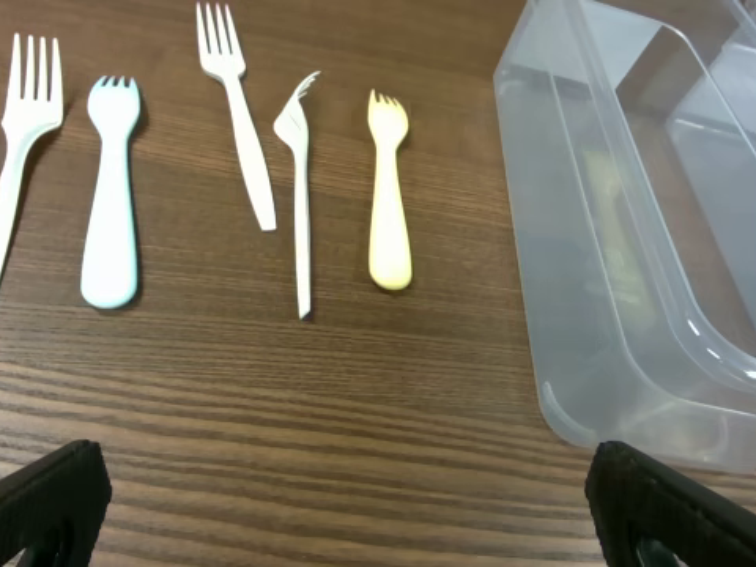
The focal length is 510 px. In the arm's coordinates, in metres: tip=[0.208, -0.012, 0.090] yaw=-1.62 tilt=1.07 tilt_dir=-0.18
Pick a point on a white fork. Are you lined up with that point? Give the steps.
White fork: at (33, 111)
Where the gripper would land if lowered straight down: (279, 545)
Gap right in the image ≈ -0.144 m
Gap up in the image ≈ 0.195 m
Image right, in the arm's axes = (cos(yaw), sin(yaw)) = (cos(-1.62), sin(-1.62)) = (-0.049, -0.999)
Image up, in the arm's axes = (-sin(yaw), cos(yaw)) = (0.999, -0.049)
Move = gap right × image right + gap up × image up = -0.144 × (-0.049, -0.999) + 0.195 × (0.999, -0.049) = (0.202, 0.134) m
New position = tip + move = (0.208, -0.012) + (0.202, 0.134) = (0.410, 0.122) m
Length of the move = √(0.202² + 0.134²) = 0.242 m
Lined up (within 0.02 m)? 0.242 ≥ 0.02, so no
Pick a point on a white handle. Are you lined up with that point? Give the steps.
White handle: at (111, 246)
Where the gripper would land if lowered straight down: (279, 545)
Gap right in the image ≈ -0.086 m
Gap up in the image ≈ 0.116 m
Image right, in the arm's axes = (cos(yaw), sin(yaw)) = (cos(-1.62), sin(-1.62)) = (-0.049, -0.999)
Image up, in the arm's axes = (-sin(yaw), cos(yaw)) = (0.999, -0.049)
Move = gap right × image right + gap up × image up = -0.086 × (-0.049, -0.999) + 0.116 × (0.999, -0.049) = (0.120, 0.080) m
New position = tip + move = (0.208, -0.012) + (0.120, 0.080) = (0.328, 0.068) m
Length of the move = √(0.120² + 0.080²) = 0.144 m
Lined up (within 0.02 m)? 0.144 ≥ 0.02, so no
